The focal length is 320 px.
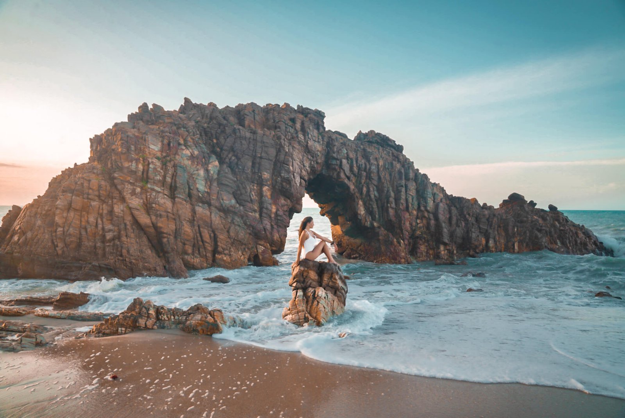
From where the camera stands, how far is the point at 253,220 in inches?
1039

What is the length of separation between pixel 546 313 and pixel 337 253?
2889 cm

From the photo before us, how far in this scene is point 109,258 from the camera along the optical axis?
1952cm

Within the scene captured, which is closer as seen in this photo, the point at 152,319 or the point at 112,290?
the point at 152,319

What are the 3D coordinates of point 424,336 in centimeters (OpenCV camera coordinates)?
(305, 345, 873)

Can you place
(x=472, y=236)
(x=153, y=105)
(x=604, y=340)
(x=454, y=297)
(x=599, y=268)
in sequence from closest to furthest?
(x=604, y=340)
(x=454, y=297)
(x=599, y=268)
(x=153, y=105)
(x=472, y=236)

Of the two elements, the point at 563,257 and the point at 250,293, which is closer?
the point at 250,293

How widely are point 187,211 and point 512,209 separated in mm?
37080

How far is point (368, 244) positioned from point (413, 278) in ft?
44.3

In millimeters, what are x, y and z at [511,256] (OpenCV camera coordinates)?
(20621, 4867, 33219)

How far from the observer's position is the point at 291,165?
29250 millimetres

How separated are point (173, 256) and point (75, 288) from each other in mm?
5949

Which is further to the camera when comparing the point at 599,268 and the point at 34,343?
the point at 599,268

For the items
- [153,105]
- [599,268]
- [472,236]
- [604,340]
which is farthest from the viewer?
[472,236]

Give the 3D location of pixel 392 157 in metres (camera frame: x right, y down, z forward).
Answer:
(9.43, -6.11, 37.91)

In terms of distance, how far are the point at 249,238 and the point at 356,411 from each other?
863 inches

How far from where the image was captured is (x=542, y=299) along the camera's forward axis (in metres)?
14.4

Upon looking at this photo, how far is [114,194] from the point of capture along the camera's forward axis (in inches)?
837

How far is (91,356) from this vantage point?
651 centimetres

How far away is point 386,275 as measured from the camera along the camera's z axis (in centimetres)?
2375

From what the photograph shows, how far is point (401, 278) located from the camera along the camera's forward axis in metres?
22.1

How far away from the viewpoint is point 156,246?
2162cm

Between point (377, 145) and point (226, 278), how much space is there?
25.6 metres
